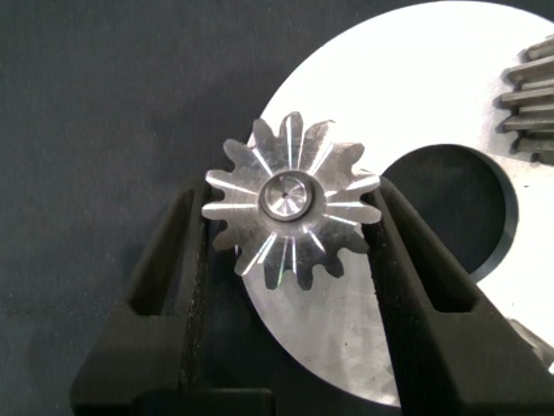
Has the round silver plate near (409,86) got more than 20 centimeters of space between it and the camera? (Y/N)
N

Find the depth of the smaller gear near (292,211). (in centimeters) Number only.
10.4

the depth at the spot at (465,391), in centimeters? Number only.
6.6

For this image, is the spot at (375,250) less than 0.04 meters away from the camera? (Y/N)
N

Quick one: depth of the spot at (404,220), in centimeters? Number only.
10.1

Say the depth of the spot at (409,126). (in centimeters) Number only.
13.2

